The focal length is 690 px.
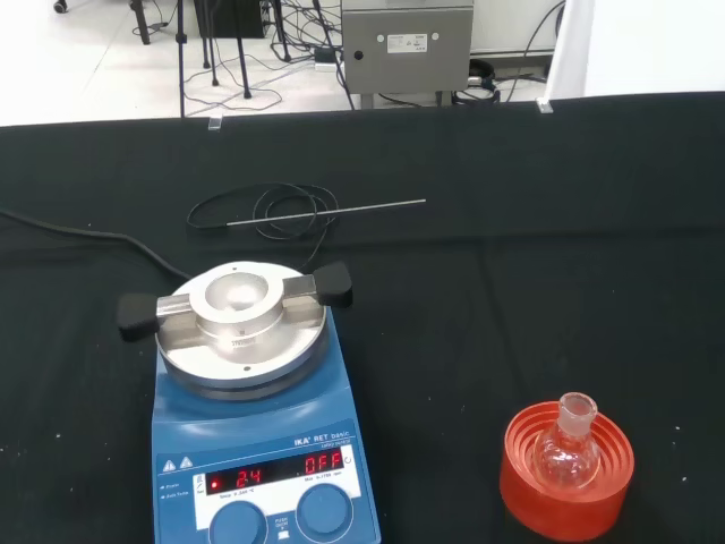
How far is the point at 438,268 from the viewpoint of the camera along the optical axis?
77.1cm

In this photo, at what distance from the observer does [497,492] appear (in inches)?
21.90

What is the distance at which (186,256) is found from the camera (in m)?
0.798

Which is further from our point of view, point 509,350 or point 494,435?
point 509,350

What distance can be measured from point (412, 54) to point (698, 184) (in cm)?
173.5

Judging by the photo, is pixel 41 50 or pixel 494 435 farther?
pixel 41 50

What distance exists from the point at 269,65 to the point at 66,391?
2578mm

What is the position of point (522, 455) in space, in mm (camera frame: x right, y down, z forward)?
(121, 140, 535)

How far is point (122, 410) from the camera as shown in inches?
24.83

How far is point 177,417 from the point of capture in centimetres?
54.6

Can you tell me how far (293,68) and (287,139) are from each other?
2114 millimetres

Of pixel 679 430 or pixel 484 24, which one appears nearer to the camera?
pixel 679 430

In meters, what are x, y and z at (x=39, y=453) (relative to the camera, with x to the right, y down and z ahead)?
(-0.279, 0.155, 0.597)

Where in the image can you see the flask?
(566, 448)

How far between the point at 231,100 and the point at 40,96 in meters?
0.778

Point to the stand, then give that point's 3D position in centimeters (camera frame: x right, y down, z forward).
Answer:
(562,513), at (14.2, 17.4, 50.3)

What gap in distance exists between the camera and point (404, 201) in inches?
34.39

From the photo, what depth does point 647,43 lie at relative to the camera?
1.584 m

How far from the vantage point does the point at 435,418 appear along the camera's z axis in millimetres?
612
